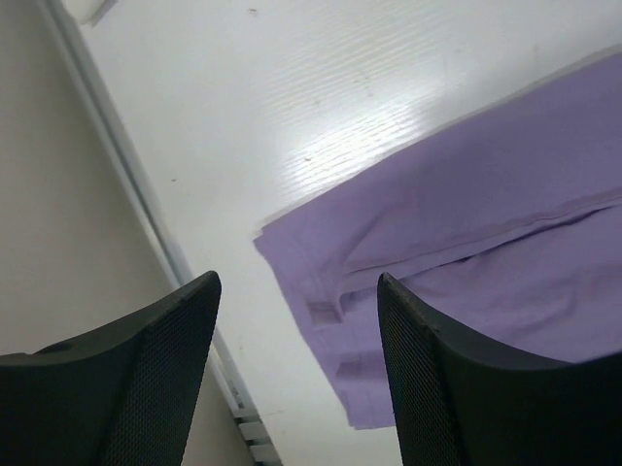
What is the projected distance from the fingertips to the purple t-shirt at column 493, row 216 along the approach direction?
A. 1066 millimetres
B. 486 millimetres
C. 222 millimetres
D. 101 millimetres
D.
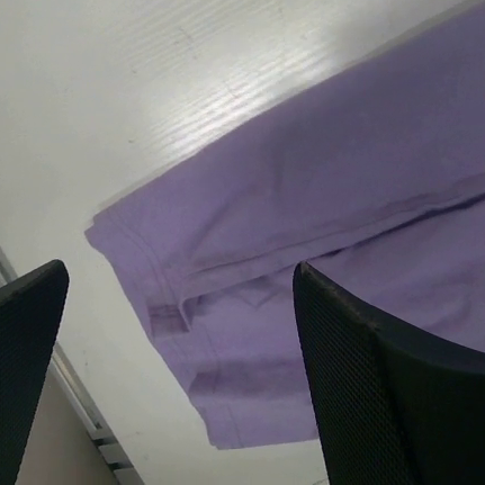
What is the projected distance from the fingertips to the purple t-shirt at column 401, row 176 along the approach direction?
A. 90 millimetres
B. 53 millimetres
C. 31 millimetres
A.
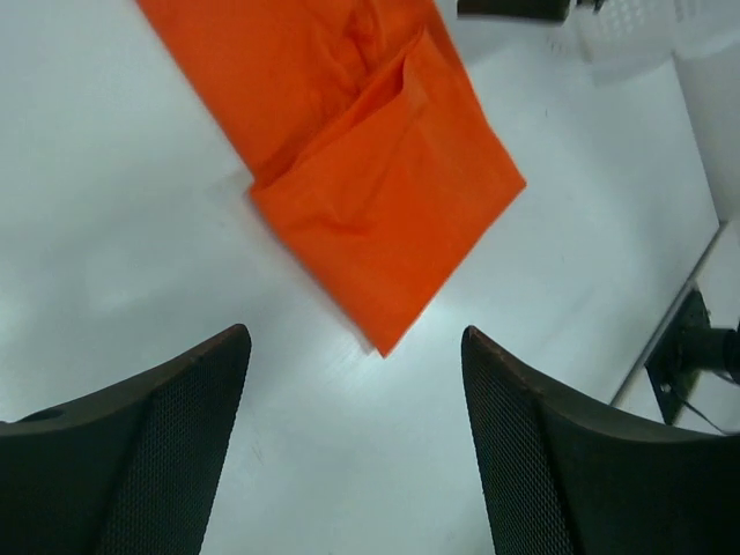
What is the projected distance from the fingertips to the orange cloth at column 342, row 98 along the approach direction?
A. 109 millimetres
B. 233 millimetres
B.
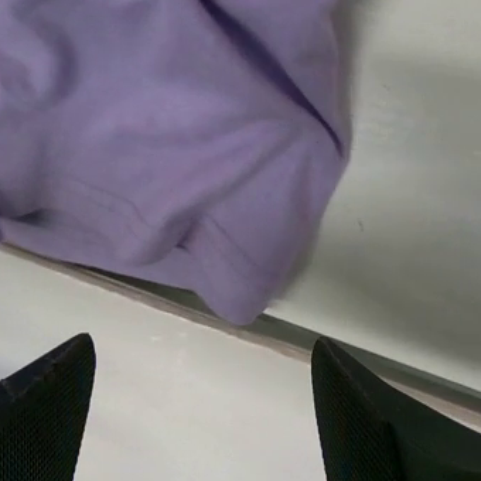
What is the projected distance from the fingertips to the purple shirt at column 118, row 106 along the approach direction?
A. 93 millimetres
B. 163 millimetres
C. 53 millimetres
A.
